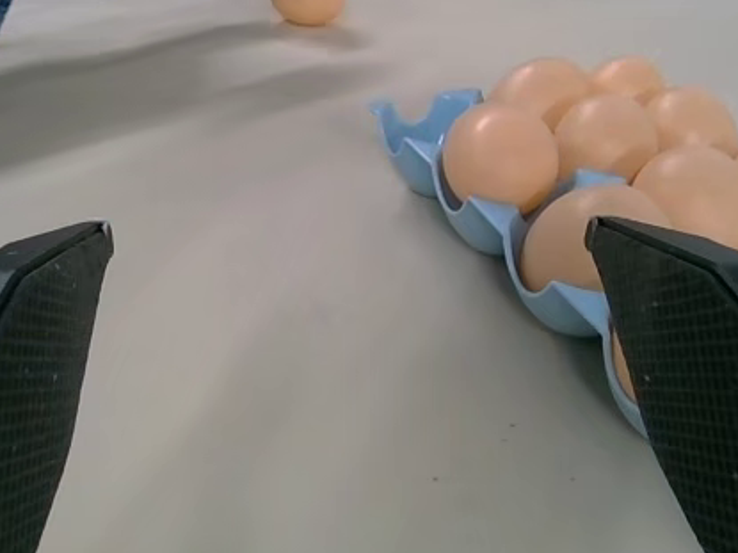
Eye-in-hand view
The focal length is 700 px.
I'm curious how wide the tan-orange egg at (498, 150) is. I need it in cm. 4
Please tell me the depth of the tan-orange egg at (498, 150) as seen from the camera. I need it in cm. 25
